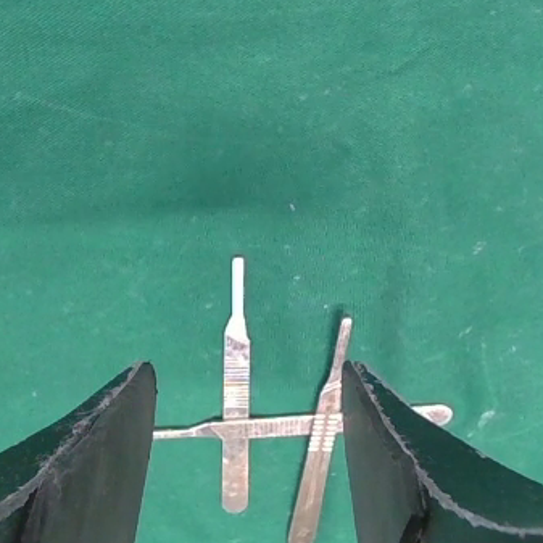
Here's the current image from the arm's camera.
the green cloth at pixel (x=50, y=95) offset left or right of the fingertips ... 5.8cm to the left
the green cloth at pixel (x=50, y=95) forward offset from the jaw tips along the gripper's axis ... 7.4cm
